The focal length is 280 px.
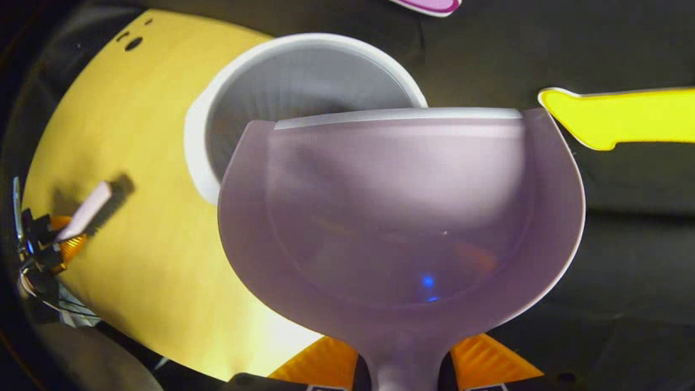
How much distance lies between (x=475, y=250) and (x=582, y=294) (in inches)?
25.90

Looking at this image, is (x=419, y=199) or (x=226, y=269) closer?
(x=419, y=199)

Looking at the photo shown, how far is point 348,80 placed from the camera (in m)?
0.284

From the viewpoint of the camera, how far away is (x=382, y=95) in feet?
0.924

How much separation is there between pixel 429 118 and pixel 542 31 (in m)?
0.169

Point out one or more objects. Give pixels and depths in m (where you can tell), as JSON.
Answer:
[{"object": "bin", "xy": [280, 85], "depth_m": 0.273}, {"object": "broom", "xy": [90, 209]}, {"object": "lilac dustpan", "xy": [403, 213], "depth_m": 0.169}]

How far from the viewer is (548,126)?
5.21 inches

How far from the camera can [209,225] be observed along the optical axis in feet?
1.389

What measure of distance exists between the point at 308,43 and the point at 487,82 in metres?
0.223

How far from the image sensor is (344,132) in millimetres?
173

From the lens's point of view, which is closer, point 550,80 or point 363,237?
point 363,237

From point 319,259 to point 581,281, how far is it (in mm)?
709

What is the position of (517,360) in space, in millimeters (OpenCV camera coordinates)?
(64, 77, 74)

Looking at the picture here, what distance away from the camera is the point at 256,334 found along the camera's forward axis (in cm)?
41.0

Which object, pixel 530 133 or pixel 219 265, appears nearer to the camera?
pixel 530 133

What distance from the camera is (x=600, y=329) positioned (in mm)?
388

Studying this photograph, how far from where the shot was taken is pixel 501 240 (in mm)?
146

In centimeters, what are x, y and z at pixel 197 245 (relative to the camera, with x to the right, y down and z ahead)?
(-26.6, 9.3, 41.2)
